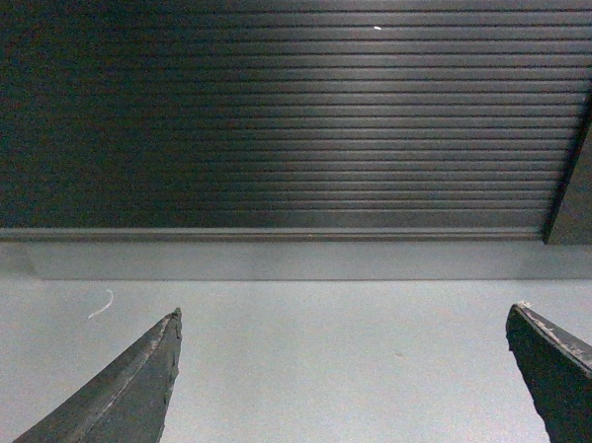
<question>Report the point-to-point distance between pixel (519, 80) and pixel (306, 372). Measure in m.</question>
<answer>0.703 meters</answer>
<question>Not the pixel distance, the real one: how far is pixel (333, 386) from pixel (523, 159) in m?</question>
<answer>0.613 meters</answer>
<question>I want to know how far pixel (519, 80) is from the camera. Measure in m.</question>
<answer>0.747 meters</answer>
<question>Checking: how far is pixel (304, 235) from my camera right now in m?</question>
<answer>0.906 meters</answer>
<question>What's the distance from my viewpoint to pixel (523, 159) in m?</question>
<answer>0.829 meters</answer>
